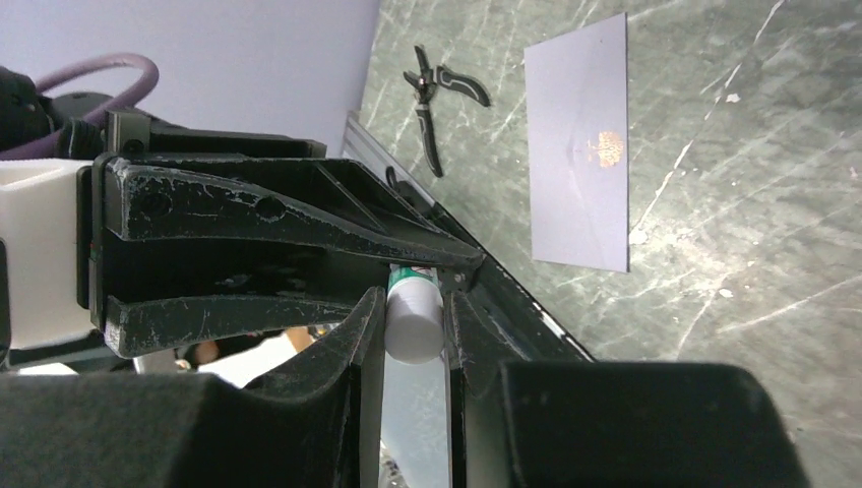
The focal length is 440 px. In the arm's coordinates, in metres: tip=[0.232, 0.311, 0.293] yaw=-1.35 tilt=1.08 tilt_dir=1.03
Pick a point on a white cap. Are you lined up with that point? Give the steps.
White cap: at (414, 325)
Spot straight below the gripper: (753, 217)
Offset right in the picture ≈ 0.014 m, after correcting for the viewing angle (in raw pixels, the point is left of the landing spot)
Offset up in the picture ≈ -0.002 m
Picture right, in the arm's axes = (cos(yaw), sin(yaw)) = (cos(-1.35), sin(-1.35)) = (0.219, -0.976)
Picture up, in the arm's axes = (-sin(yaw), cos(yaw)) = (0.976, 0.219)
Move = offset right × picture right + offset up × picture up = 0.014 × (0.219, -0.976) + (-0.002) × (0.976, 0.219) = (0.001, -0.014) m
Target = tip + move = (0.232, 0.311) + (0.001, -0.014) = (0.233, 0.297) m
Distance to move = √(0.001² + (-0.014)²) = 0.014 m
Lined up (within 0.02 m)? 0.014 < 0.02, so yes
